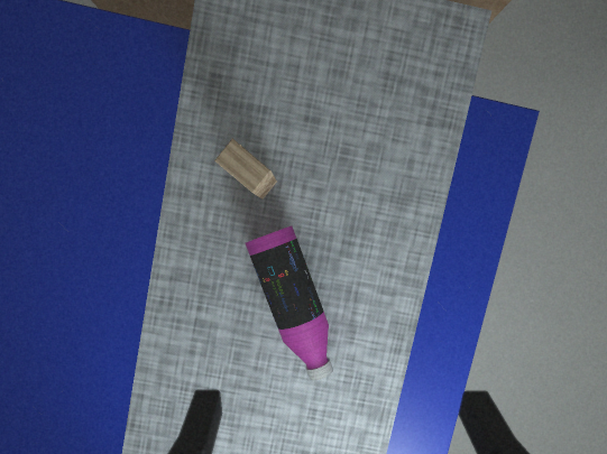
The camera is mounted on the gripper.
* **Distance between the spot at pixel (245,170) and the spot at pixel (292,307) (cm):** 15.1
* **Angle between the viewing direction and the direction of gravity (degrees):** 1
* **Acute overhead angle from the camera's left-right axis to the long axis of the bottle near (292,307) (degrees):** 70
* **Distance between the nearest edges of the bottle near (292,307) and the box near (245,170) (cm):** 4.1
